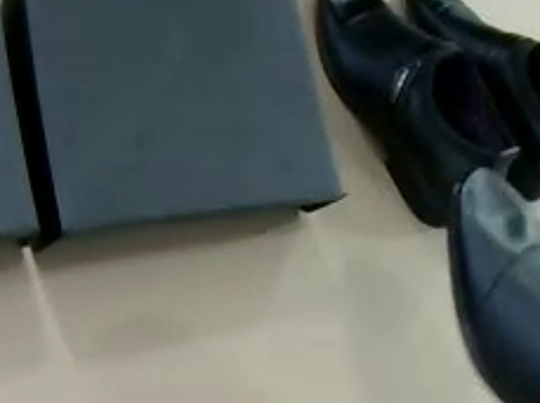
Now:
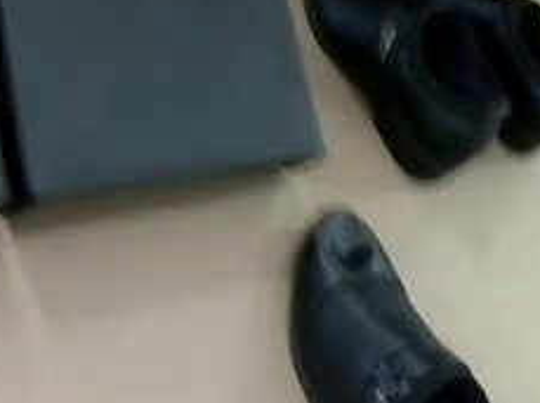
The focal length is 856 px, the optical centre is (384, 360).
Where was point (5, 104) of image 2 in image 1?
[33, 140]
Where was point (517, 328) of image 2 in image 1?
hidden
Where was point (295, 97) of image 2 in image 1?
[316, 140]
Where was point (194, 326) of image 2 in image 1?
[214, 363]
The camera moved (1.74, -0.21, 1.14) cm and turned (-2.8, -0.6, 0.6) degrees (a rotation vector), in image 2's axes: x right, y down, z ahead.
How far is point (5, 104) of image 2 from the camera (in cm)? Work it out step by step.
In image 1: (33, 140)
Lens distortion: too large to triangulate
Depth by eye ≈ 48.3 cm
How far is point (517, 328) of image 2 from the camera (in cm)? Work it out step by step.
In image 1: hidden, so can't triangulate
Depth by eye ≈ 71.3 cm
